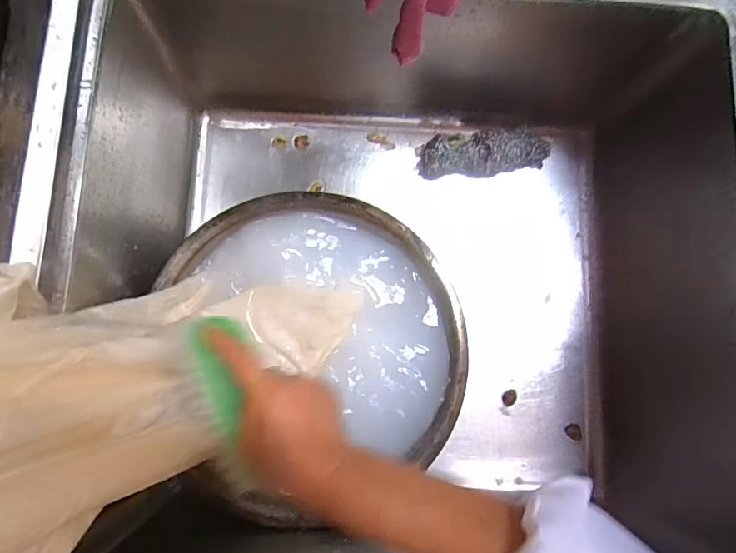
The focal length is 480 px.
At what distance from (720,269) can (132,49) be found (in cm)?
58.7

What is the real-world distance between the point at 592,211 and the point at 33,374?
2.096 ft

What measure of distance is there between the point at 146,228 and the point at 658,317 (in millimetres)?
576

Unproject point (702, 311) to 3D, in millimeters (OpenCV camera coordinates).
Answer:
(323, 34, 463)

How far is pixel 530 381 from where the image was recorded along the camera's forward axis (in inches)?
24.66

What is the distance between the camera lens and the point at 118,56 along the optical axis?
441mm

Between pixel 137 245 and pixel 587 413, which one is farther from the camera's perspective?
pixel 587 413

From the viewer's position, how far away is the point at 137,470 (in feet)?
1.080

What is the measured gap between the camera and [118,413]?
1.135 feet

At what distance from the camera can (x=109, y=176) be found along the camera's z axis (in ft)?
1.454

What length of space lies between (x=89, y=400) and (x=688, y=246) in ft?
1.804

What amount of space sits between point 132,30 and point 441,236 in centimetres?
42.7

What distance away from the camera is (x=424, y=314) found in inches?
21.08

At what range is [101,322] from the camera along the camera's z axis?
0.387m

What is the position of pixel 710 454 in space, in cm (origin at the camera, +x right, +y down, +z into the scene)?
(31.9, 16.5, 44.6)

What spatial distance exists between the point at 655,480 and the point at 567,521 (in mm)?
344

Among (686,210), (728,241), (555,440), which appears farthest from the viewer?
(555,440)

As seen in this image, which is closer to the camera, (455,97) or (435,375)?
(435,375)

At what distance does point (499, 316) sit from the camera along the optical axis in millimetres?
645

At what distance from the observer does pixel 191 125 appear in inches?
25.03

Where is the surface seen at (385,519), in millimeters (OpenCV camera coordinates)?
(10, 147, 291)

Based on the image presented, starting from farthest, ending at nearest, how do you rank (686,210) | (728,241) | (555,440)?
(555,440)
(686,210)
(728,241)
